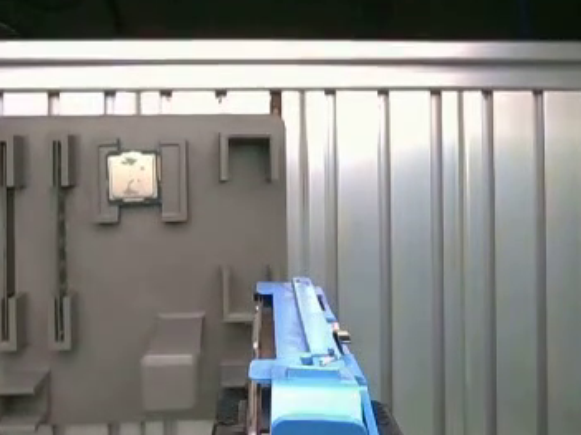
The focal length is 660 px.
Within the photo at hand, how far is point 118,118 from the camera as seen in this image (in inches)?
17.81

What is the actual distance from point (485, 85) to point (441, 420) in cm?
25.1

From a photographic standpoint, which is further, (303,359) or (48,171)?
(48,171)

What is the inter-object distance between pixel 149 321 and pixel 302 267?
115 millimetres

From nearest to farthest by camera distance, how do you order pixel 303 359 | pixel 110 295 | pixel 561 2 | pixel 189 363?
pixel 303 359 < pixel 189 363 < pixel 110 295 < pixel 561 2

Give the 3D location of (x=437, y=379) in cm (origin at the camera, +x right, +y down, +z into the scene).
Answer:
(10.9, 11.9, 49.6)

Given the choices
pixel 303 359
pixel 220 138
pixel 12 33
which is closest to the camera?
pixel 303 359

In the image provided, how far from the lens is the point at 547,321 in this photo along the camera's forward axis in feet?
1.644

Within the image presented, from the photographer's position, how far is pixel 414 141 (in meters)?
0.483

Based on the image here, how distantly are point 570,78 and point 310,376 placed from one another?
431 millimetres

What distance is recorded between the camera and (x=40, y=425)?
1.539 feet

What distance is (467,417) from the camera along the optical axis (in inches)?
19.68

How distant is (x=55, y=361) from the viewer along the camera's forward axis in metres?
0.459

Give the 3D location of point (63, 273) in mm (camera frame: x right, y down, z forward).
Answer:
(-157, 39, 453)

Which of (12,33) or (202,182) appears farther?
(12,33)

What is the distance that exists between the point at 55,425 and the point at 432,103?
35.9 centimetres

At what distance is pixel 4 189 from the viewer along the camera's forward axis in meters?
0.445

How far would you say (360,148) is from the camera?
480 millimetres

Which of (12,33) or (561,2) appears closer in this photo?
(12,33)

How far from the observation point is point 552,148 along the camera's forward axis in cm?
49.4

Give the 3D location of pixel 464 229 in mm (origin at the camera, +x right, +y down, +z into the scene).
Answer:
(129, 8, 491)

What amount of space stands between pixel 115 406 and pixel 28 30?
39.20 inches

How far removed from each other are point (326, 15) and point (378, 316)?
3.044 ft
